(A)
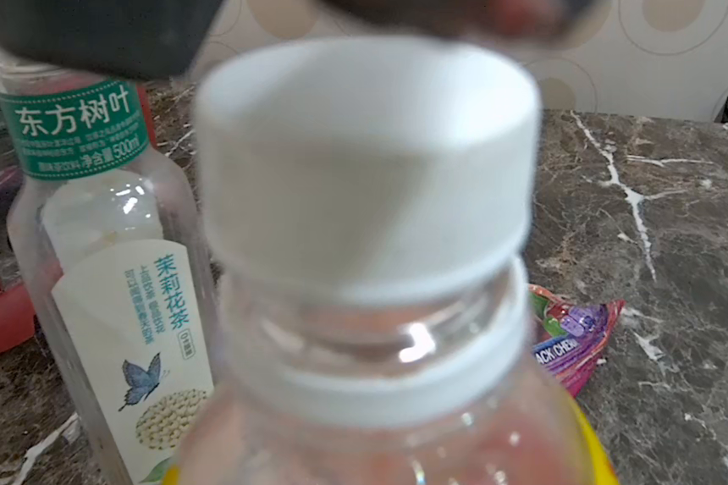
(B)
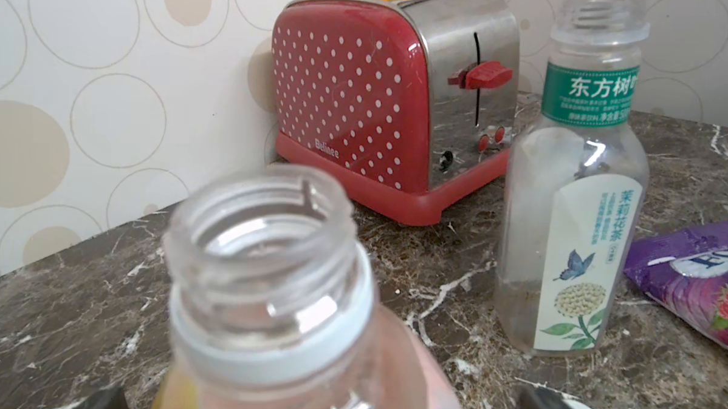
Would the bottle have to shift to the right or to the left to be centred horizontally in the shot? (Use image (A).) Right
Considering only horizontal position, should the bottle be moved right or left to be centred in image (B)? Left
